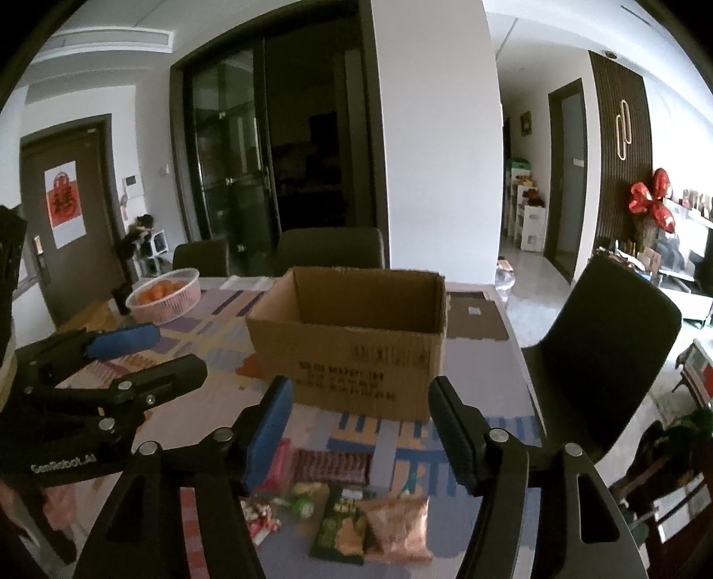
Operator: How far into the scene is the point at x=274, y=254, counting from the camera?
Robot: 183 centimeters
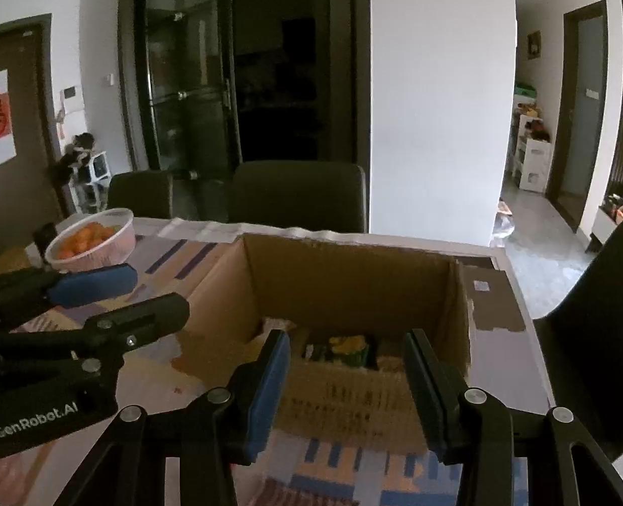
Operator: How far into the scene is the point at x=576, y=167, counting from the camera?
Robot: 211 centimeters
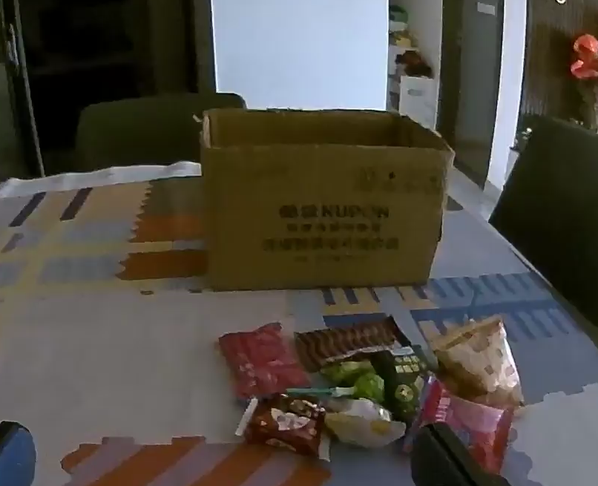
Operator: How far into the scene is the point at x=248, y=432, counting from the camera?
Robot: 28 centimeters
